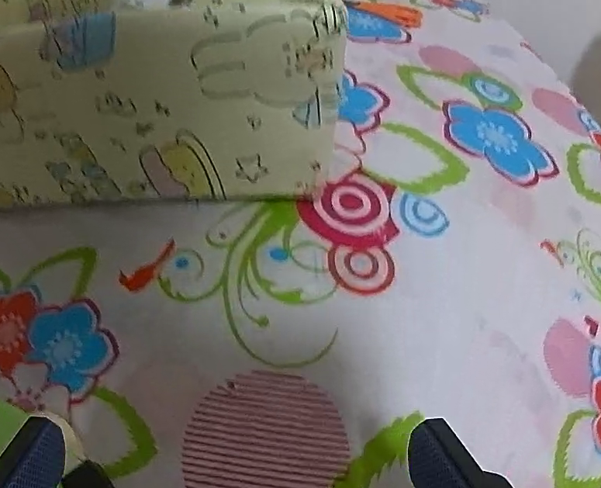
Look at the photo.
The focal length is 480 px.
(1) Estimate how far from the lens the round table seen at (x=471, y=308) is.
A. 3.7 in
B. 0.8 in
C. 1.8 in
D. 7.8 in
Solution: D
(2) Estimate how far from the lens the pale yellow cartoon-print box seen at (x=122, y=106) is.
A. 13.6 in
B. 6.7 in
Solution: B
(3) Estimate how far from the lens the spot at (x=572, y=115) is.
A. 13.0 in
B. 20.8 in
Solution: A
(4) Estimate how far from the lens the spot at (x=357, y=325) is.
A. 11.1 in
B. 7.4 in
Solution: B
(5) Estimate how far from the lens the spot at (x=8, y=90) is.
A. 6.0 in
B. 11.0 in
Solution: A
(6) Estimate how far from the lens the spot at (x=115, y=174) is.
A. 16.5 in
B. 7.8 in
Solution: B
